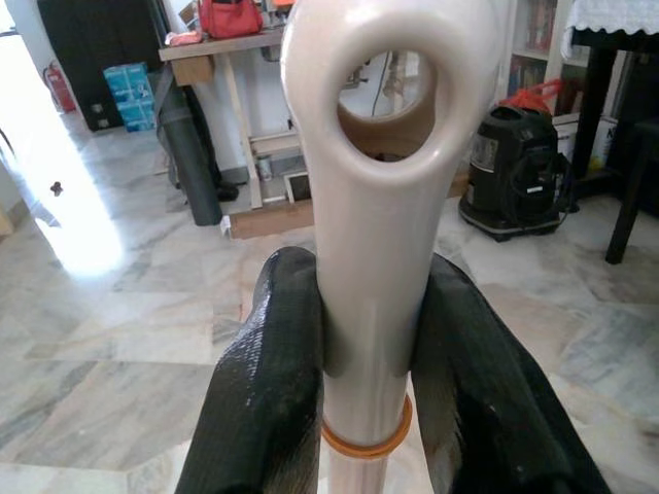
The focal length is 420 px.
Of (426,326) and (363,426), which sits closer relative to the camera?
(426,326)

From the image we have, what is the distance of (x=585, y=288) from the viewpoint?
1228 mm

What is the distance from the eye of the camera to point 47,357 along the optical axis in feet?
3.959

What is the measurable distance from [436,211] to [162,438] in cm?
107.8

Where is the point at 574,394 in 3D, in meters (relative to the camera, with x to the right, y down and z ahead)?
(0.540, 0.326, 0.949)

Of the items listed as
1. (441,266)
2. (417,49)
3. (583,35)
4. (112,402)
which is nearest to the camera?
(417,49)

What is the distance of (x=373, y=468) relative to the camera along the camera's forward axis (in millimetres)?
117

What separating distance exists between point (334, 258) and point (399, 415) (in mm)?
49

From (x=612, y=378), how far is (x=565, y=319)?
19.6 cm

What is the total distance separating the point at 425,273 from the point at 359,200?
0.021 meters

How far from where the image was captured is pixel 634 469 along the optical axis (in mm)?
824

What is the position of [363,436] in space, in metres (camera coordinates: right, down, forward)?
(0.007, 0.046, 0.104)

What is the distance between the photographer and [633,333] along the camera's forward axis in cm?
107.3

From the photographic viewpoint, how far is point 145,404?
1036mm

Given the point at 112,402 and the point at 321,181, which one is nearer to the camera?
the point at 321,181

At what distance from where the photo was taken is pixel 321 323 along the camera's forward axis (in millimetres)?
76

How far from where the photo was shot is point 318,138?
60 millimetres

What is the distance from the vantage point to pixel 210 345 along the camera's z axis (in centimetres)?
118.2

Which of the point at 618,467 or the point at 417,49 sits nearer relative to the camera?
the point at 417,49

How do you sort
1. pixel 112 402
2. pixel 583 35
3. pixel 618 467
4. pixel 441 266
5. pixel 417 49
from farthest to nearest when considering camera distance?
pixel 583 35, pixel 112 402, pixel 618 467, pixel 441 266, pixel 417 49

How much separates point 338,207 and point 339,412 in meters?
0.058

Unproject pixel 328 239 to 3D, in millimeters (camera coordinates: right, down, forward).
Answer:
(-1, -2, 69)

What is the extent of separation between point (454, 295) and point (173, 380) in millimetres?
1157
